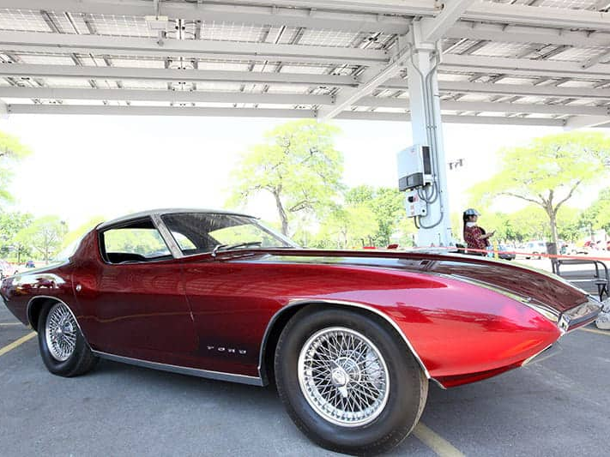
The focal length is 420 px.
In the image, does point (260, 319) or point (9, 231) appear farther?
point (9, 231)

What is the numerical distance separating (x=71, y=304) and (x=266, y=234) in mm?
1593

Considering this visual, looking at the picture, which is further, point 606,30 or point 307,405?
point 606,30

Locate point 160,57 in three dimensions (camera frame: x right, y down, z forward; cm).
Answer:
(-312, -370, 915)

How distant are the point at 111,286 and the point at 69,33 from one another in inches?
271

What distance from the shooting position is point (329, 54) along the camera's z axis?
8.74 metres

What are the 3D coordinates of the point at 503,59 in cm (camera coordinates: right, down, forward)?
(458, -390, 964)

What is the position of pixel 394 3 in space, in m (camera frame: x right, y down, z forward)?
(1.50, -3.77, 7.02)

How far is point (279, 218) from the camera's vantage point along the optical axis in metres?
26.4

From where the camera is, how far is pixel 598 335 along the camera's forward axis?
4.31 m

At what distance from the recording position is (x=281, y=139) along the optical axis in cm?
2628

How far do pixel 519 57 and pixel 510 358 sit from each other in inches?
400

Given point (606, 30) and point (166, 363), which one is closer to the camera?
point (166, 363)

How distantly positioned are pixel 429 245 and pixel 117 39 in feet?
23.0

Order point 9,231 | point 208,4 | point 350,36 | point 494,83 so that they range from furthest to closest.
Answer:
point 9,231 → point 494,83 → point 350,36 → point 208,4

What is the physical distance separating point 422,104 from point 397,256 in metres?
6.56

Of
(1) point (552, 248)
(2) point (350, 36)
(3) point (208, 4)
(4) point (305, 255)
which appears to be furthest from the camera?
(1) point (552, 248)

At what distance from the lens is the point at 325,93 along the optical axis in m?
11.9

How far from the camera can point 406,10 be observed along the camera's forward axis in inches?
282

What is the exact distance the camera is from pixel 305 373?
214 cm

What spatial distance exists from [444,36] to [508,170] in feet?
70.5

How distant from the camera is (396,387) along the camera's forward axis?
1.90 m

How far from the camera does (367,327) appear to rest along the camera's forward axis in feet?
6.47
